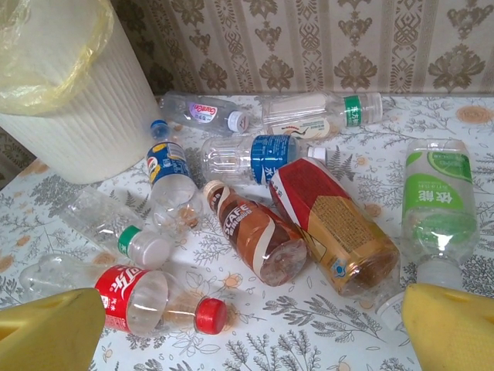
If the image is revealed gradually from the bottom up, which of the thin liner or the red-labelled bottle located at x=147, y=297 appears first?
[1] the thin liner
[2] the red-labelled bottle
2
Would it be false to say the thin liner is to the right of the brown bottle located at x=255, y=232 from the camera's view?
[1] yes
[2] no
1
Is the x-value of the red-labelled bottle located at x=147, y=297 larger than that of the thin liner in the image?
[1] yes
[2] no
1
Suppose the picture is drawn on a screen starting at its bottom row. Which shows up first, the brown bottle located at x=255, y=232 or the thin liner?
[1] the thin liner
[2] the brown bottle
2
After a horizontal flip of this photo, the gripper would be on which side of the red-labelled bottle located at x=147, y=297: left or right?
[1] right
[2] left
2
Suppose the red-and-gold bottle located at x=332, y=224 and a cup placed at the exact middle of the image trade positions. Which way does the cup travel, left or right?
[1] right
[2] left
1
